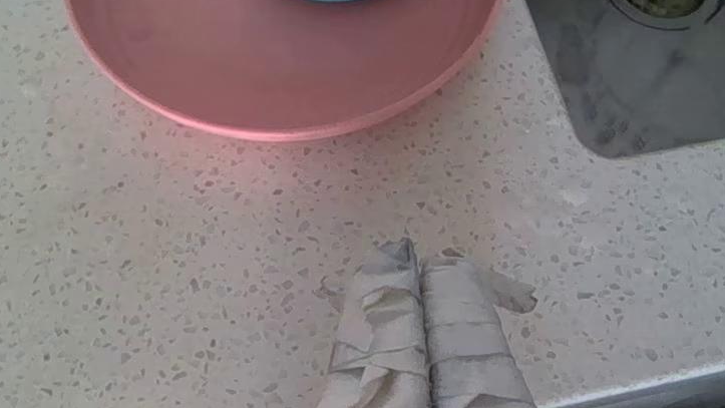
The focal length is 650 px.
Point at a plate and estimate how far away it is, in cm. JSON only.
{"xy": [267, 59], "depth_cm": 29.2}
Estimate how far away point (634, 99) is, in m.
0.296
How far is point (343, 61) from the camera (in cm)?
28.8
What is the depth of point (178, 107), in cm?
26.8
